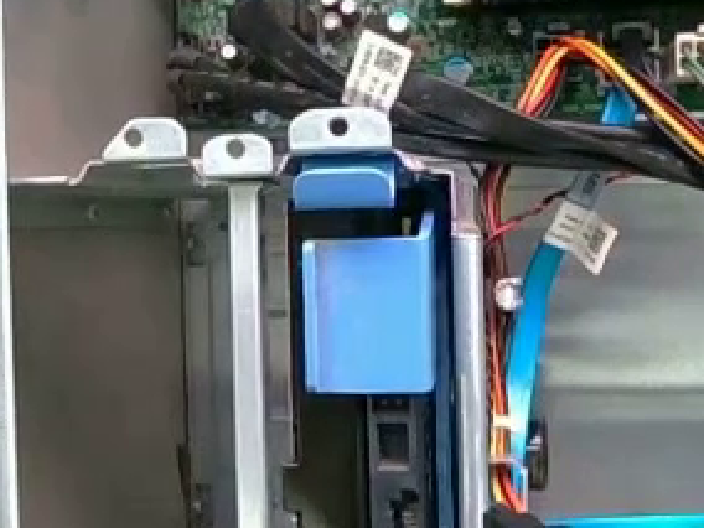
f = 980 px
From where the picture was taken, point (157, 177) is about 189mm away.
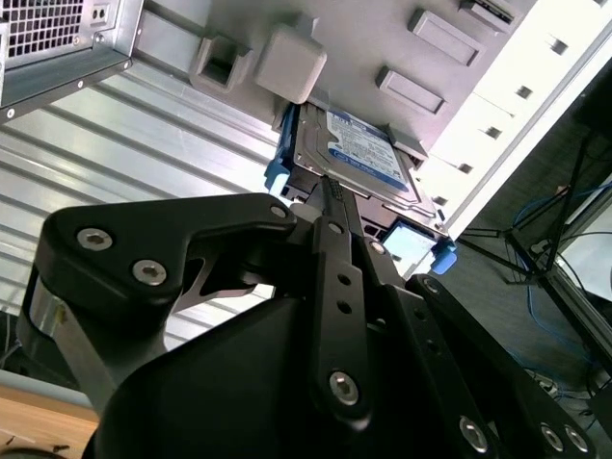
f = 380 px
From where the picture was taken, point (168, 129) is about 346mm away.
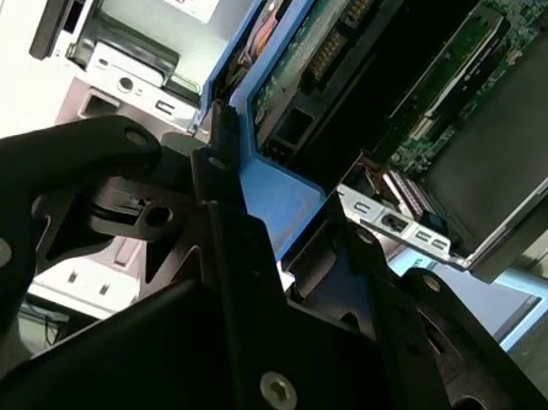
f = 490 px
From where the picture was taken, point (172, 65) is about 285mm away.
